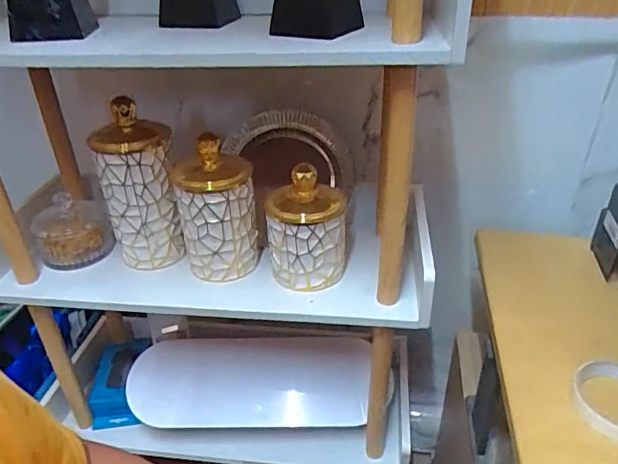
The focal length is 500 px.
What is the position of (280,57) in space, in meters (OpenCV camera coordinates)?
(-0.027, -0.166, 0.476)

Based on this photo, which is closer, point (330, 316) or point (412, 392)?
point (330, 316)

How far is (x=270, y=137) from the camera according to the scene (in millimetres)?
808

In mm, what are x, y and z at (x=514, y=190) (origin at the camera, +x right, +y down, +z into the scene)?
(363, -74, 881)

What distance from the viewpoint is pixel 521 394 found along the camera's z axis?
505mm

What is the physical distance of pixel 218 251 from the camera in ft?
2.178

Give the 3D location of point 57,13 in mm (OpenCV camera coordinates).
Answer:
(-299, -259, 593)

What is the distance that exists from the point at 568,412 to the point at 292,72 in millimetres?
596

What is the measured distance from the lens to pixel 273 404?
31.42 inches

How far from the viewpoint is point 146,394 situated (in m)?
0.814

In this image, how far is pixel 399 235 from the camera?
0.609 m

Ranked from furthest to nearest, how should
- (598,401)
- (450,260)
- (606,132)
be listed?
(450,260)
(606,132)
(598,401)

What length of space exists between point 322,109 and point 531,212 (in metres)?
0.420

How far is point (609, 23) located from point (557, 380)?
1.773 feet

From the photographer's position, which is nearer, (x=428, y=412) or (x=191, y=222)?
(x=191, y=222)

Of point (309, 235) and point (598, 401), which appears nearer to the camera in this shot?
point (598, 401)

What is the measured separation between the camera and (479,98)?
82.4cm

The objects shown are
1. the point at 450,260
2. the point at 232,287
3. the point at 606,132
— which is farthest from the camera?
the point at 450,260

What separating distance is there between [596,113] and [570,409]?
0.500 m

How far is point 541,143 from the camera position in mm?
828

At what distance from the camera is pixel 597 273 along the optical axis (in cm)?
67.4

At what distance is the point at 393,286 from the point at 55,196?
0.505m

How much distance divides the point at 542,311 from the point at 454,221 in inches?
14.16
